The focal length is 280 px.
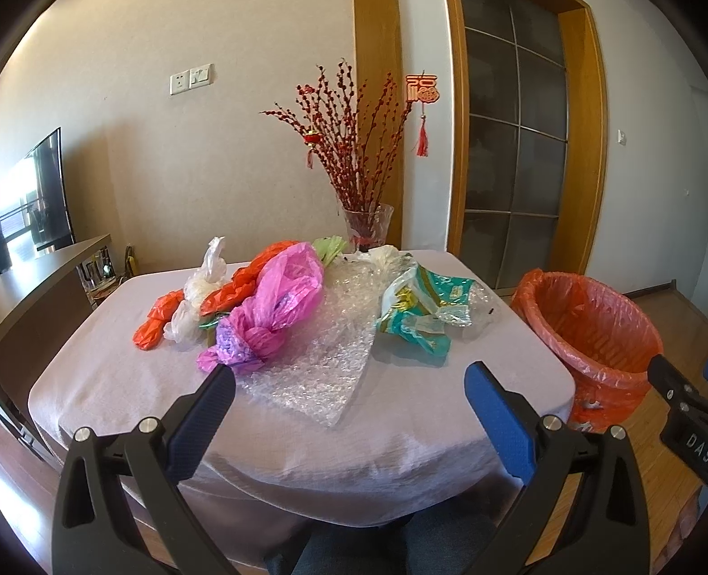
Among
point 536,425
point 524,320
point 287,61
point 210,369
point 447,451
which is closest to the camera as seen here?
point 536,425

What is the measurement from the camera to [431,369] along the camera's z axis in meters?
0.257

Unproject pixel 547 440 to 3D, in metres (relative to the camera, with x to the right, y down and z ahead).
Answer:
(0.056, 0.044, 0.056)

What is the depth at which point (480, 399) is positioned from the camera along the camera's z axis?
9.3 cm

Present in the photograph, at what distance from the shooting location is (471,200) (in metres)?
1.305

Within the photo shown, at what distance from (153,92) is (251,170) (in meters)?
0.568

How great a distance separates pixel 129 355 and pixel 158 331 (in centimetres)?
5.3

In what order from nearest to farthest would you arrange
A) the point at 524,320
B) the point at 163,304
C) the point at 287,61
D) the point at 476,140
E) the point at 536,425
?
the point at 536,425 < the point at 163,304 < the point at 524,320 < the point at 287,61 < the point at 476,140

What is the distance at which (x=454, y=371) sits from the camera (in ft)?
0.827

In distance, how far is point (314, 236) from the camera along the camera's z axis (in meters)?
1.020

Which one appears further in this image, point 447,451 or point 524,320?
point 524,320

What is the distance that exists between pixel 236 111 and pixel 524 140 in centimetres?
142.1

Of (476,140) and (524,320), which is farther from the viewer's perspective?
(476,140)

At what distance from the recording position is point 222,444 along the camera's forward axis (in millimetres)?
176

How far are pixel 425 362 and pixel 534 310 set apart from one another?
18.8 centimetres

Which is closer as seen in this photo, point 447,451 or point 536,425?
point 536,425

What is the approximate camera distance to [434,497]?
20.1 centimetres

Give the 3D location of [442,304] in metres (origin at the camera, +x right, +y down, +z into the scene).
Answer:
(0.106, 0.020, 0.321)

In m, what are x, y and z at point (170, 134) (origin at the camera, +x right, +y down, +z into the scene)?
(-0.681, -0.573, 0.741)

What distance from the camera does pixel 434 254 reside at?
519 millimetres

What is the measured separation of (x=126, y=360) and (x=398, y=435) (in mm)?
325

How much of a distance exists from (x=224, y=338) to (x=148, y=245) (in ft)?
3.475

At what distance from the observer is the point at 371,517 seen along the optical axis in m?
0.204
